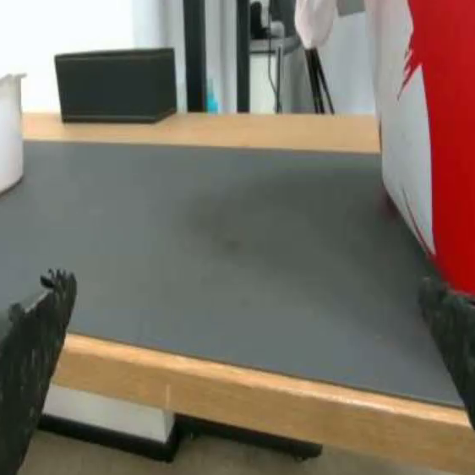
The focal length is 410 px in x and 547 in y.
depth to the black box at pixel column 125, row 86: 75.2 centimetres
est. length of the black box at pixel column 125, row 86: 22.6 centimetres
